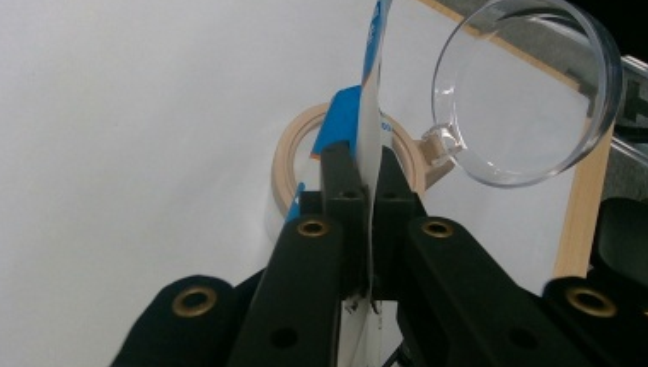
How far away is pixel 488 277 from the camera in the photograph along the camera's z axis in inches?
2.45

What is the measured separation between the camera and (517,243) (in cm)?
30.2

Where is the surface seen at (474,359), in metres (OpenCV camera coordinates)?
(0.021, 0.024, 0.050)

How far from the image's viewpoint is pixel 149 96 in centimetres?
28.1

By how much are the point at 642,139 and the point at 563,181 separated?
47.95 inches

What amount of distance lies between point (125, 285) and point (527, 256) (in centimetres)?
30.0

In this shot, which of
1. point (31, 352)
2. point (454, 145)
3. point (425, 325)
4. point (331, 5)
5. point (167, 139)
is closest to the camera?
point (425, 325)

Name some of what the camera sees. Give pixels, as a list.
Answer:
- clear hard-plastic round cup (527,86)

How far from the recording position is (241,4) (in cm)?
32.8

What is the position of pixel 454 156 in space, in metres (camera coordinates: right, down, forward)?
(0.065, -0.014, 0.182)

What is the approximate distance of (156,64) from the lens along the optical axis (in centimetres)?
29.2

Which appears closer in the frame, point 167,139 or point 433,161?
point 433,161

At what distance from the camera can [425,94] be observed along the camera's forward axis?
0.33 meters

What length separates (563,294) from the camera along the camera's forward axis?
61 millimetres

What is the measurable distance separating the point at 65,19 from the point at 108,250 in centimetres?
19.0

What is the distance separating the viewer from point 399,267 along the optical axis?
0.09 m

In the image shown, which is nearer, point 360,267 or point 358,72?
point 360,267

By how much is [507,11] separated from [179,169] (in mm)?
222
